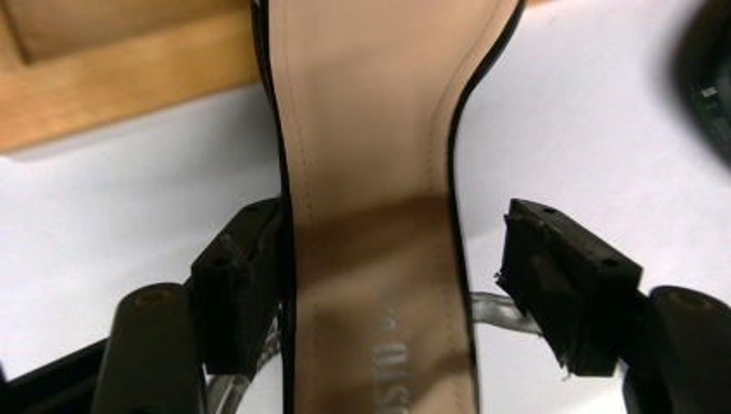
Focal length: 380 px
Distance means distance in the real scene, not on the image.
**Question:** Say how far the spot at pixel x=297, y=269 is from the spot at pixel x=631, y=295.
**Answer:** About 7.0 cm.

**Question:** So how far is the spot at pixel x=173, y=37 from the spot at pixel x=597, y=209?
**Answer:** About 17.2 cm.

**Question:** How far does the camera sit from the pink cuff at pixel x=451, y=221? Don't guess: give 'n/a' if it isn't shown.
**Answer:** n/a

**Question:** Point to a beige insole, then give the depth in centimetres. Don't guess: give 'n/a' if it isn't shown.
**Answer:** x=371, y=173, 9.6 cm

